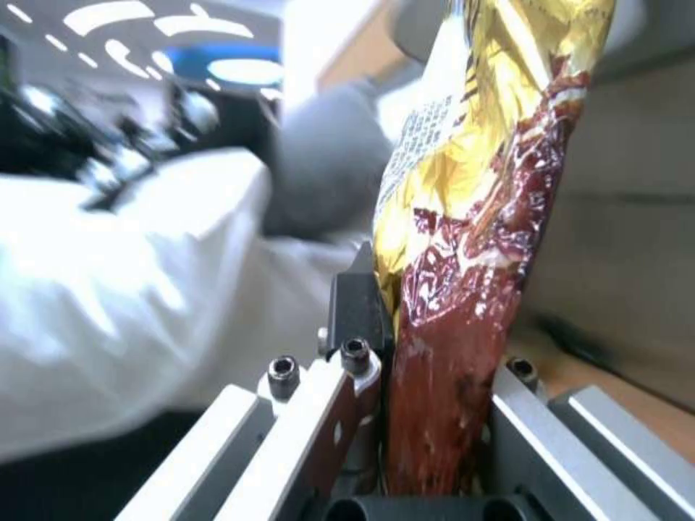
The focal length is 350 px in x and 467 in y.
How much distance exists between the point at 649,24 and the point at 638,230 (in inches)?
8.01

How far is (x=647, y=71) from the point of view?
0.463m

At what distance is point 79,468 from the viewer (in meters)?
0.492

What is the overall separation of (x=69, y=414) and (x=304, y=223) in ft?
1.255

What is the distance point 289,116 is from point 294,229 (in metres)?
0.147

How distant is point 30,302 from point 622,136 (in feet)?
2.610

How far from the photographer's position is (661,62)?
45.0 centimetres

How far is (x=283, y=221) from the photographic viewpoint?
602 mm

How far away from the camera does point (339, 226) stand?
622 mm

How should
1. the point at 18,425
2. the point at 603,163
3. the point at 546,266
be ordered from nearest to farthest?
the point at 18,425 < the point at 603,163 < the point at 546,266

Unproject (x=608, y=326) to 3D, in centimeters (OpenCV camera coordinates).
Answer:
(38.8, 7.5, 52.0)

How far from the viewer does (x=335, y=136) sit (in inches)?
23.36

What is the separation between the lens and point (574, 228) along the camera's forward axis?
22.32 inches

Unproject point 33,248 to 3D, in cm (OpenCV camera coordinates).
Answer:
(-40.2, -1.1, 44.8)

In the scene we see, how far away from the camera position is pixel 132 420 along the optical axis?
466 millimetres

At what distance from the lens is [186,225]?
448 mm

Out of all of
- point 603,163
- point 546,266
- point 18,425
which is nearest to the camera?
point 18,425

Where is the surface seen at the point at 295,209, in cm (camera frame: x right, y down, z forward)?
(-9.1, -6.5, 60.7)

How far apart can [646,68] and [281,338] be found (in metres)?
0.589

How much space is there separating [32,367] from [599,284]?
0.772 m

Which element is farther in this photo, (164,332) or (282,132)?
(282,132)

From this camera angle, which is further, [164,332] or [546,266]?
[546,266]

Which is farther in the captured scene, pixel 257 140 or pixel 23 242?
pixel 257 140
